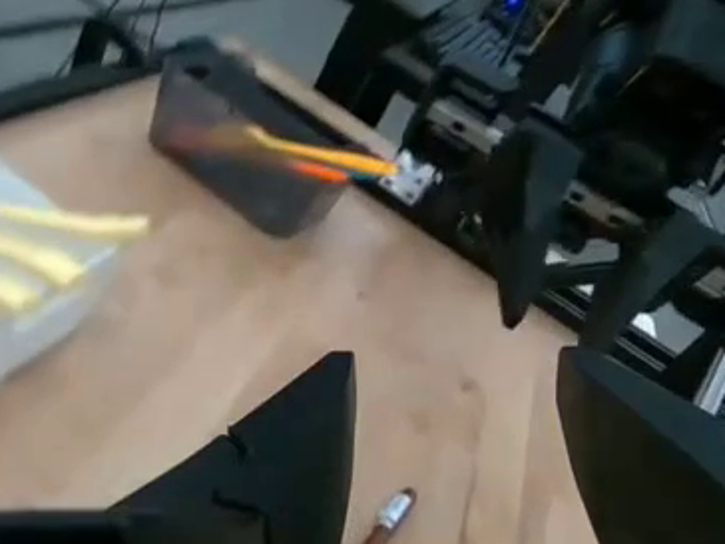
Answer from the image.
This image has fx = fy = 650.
how far away is point (616, 429) from the camera in this shot
Options: 13.2cm | 8.2cm | 34.9cm | 21.5cm
Answer:
8.2cm
how far away is point (228, 60) from the camera in this shot
Options: 541.9cm | 137.6cm | 69.3cm | 273.0cm
Answer:
69.3cm
how far away is point (375, 6) from the camera in this shot
Options: 101.1cm | 29.3cm | 15.8cm | 54.4cm
Answer:
101.1cm
